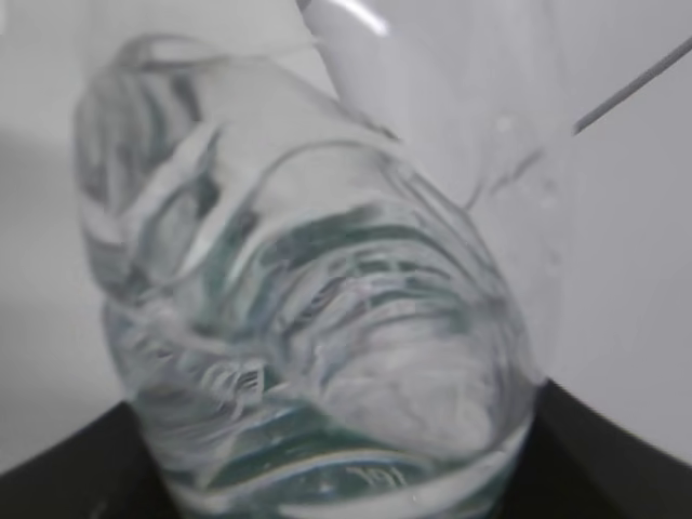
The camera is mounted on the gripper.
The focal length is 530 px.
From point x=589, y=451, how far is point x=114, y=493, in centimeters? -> Straight line: 5.9 cm.
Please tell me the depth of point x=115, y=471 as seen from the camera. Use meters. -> Depth: 0.066 m.
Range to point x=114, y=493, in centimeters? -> About 6.1 cm from the camera.
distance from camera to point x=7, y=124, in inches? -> Looks like 9.9 in.
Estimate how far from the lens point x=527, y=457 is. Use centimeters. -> It's roughly 7.6 cm from the lens.
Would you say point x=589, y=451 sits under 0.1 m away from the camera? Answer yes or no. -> yes
